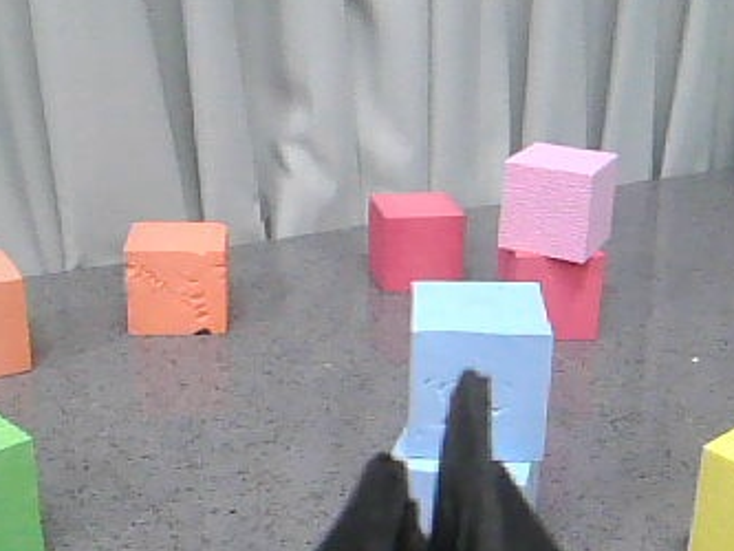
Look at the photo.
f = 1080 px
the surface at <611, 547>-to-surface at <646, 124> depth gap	58 centimetres
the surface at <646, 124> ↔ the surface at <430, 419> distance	71 centimetres
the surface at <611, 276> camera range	84 centimetres
